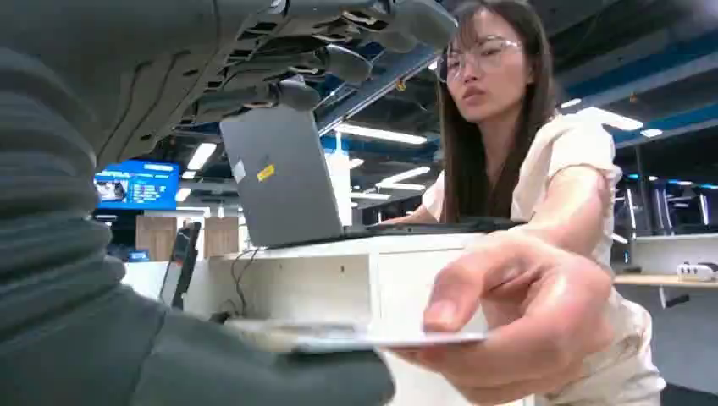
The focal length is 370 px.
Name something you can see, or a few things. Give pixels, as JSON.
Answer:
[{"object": "card", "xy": [364, 339]}]

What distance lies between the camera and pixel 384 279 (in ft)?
1.157

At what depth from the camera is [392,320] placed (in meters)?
0.348
